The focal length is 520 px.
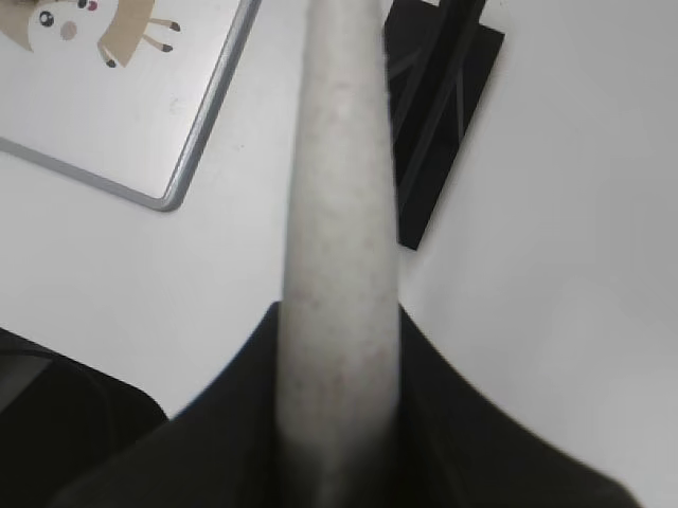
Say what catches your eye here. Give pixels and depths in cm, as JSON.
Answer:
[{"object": "board", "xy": [201, 139], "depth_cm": 35.6}, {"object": "stand", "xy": [439, 95], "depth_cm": 23.5}]

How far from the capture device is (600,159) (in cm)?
35.8

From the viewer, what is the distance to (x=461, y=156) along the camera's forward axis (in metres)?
0.359

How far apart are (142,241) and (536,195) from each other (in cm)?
27.3

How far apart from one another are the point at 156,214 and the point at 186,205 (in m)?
0.022

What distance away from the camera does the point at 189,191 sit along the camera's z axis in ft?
1.183

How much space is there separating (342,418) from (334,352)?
0.41 inches

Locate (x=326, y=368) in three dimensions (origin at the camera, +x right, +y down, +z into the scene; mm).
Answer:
(-2, 22, 85)

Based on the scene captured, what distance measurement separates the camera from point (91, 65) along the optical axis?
35.4 cm

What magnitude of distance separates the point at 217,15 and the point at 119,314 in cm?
21.5

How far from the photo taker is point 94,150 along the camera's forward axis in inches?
14.01

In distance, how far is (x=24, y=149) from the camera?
1.170ft

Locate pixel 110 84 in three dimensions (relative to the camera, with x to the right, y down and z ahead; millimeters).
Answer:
(-156, -102, 354)

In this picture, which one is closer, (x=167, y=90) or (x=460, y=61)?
(x=460, y=61)

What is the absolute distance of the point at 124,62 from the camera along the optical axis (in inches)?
13.93

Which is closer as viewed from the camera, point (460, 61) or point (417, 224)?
point (460, 61)

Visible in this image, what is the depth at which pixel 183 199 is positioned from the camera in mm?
360

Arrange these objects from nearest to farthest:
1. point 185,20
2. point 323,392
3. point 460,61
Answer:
1. point 323,392
2. point 460,61
3. point 185,20
